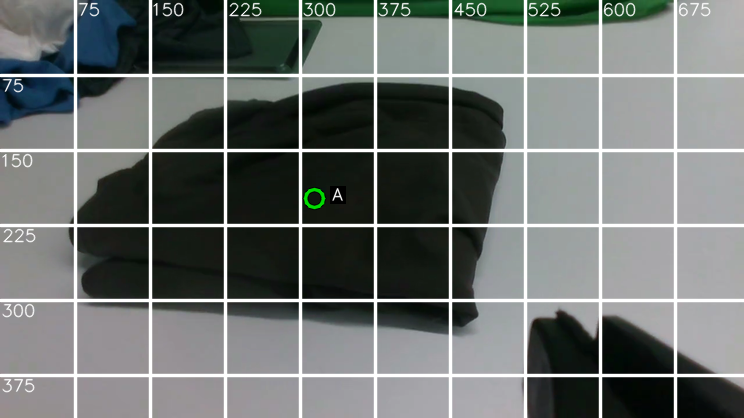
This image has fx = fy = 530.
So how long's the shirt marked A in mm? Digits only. 304
